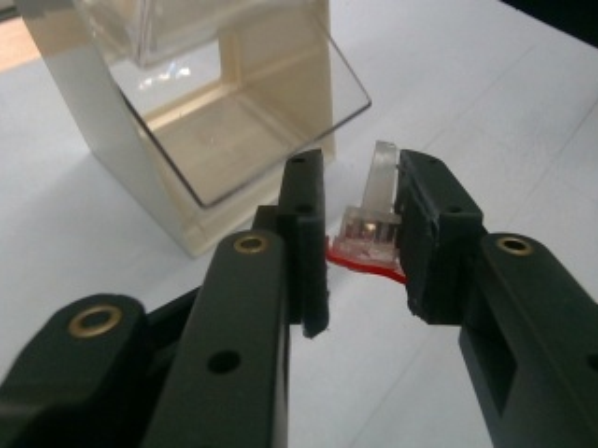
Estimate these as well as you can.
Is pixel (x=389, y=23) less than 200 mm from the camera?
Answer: No
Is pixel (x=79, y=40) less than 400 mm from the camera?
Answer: Yes
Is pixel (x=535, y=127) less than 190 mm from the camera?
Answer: No
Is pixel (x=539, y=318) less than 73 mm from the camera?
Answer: Yes
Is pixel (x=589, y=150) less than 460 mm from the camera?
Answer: Yes
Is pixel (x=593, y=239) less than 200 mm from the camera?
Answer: No
